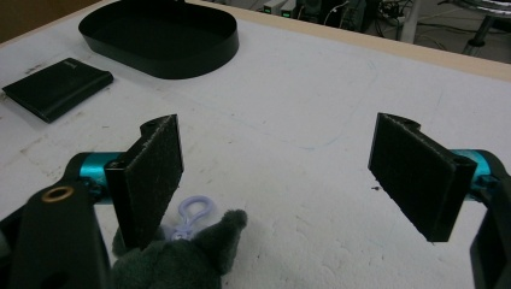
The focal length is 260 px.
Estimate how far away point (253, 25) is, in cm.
43.6
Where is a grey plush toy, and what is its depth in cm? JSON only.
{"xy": [177, 264], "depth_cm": 14.3}
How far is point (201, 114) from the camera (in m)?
0.30
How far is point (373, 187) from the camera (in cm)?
21.6
